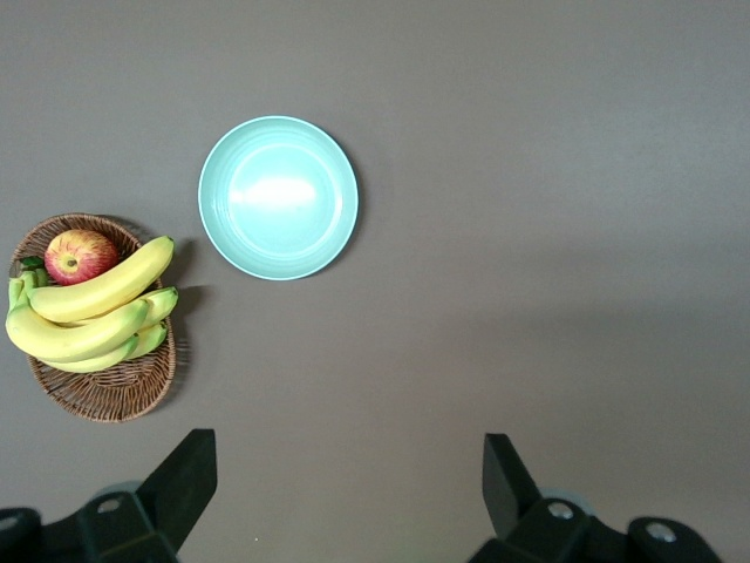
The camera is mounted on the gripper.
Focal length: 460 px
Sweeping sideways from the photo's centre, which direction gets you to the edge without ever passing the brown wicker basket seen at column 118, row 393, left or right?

Right.

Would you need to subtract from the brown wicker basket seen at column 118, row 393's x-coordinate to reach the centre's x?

No.

